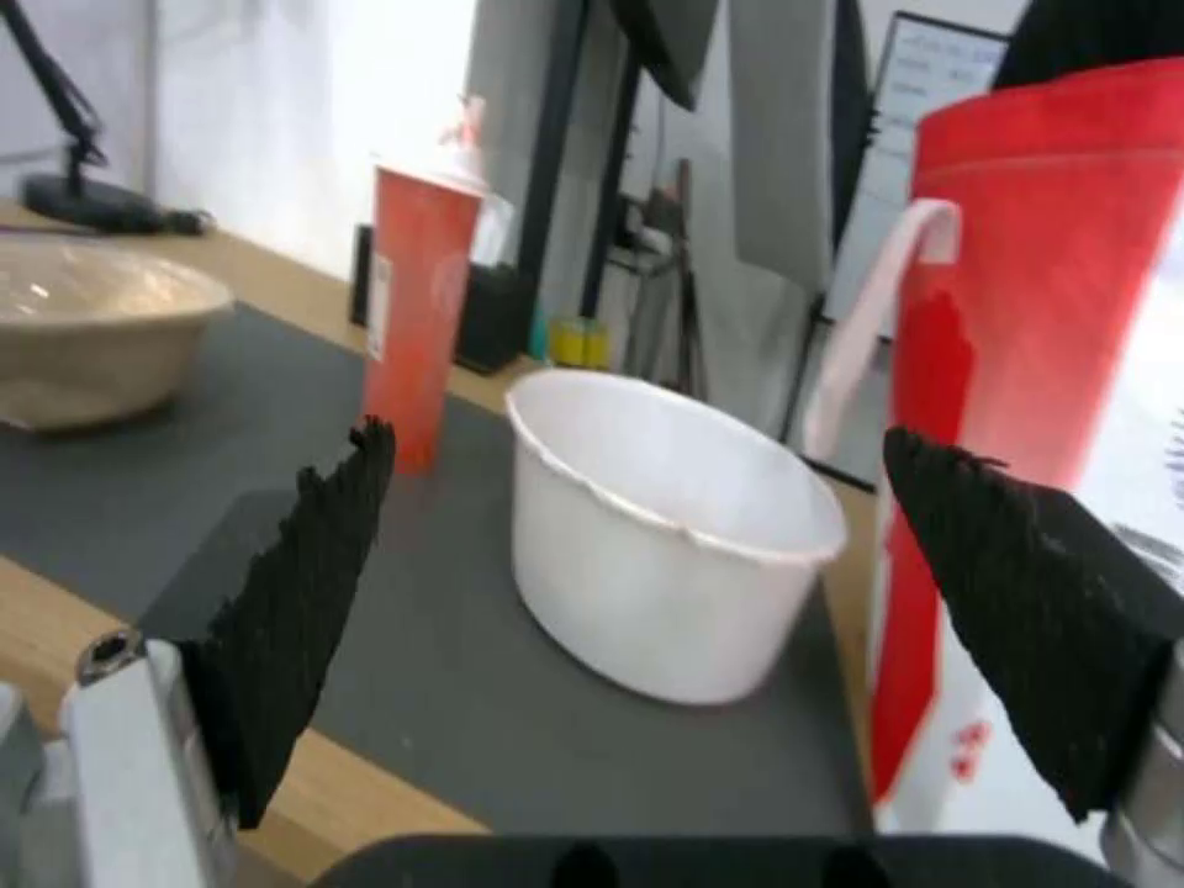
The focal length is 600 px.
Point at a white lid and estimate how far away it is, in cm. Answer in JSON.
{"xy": [447, 165], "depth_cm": 42.0}
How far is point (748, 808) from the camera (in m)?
0.309
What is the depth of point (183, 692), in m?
0.069
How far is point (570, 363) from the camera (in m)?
1.106
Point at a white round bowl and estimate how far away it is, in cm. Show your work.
Pixel: (666, 544)
Opposite edges: (514, 456), (795, 622)
Apparent span = sqrt((795 - 514)^2 + (622 - 456)^2) = 326 px
Physical span ≈ 18.5 cm
Distance = focal length * physical span / apparent span = 600 * 18.5 / 326 = 34.0 cm
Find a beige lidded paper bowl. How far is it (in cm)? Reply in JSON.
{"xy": [93, 326], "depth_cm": 36.1}
